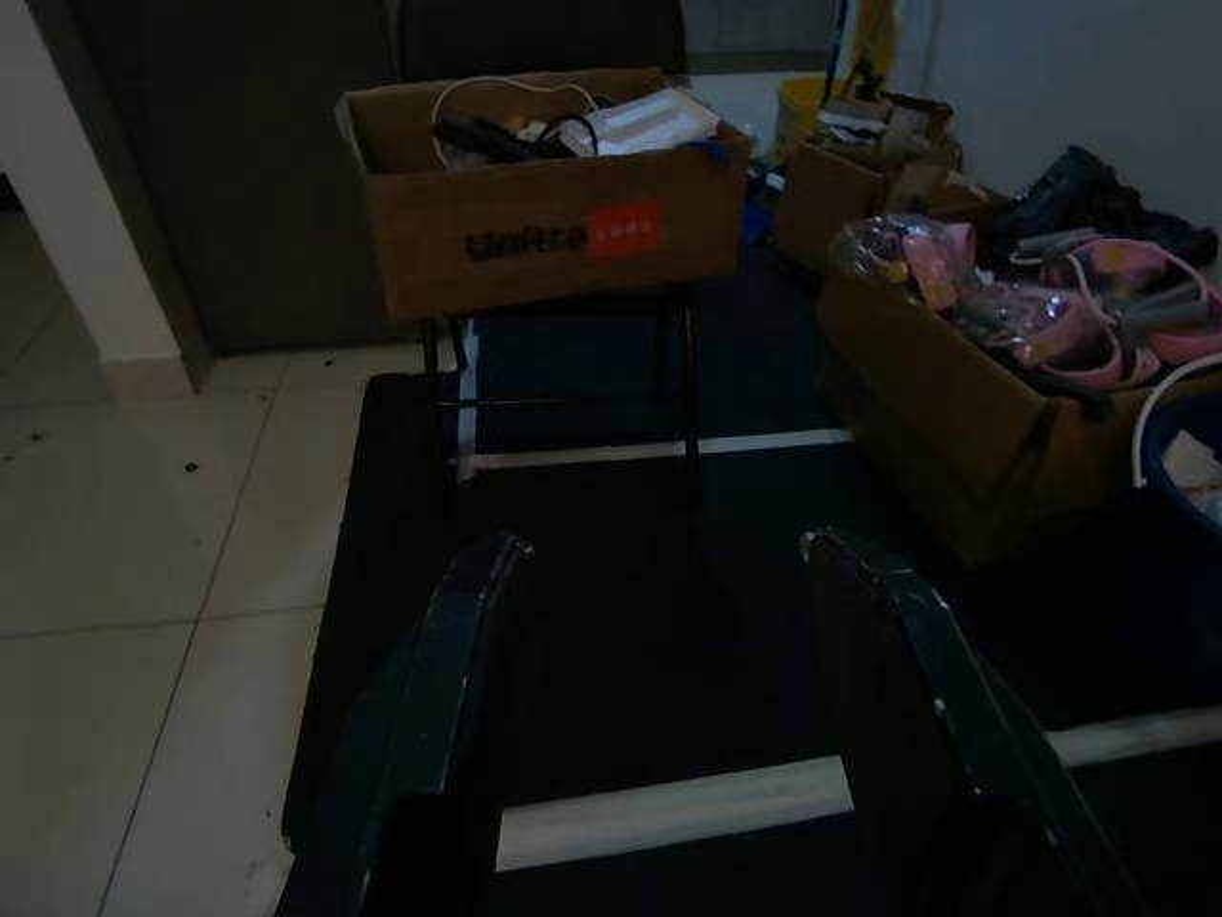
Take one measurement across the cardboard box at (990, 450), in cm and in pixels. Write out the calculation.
Physical size ≈ 50.7 cm
Endpoints: (821, 384), (1113, 498)
Size in the image = √((1113 − 821)² + (498 − 384)²) = 313 px
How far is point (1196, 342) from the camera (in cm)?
92.9
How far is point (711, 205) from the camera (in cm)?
92.8
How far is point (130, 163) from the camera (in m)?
1.267
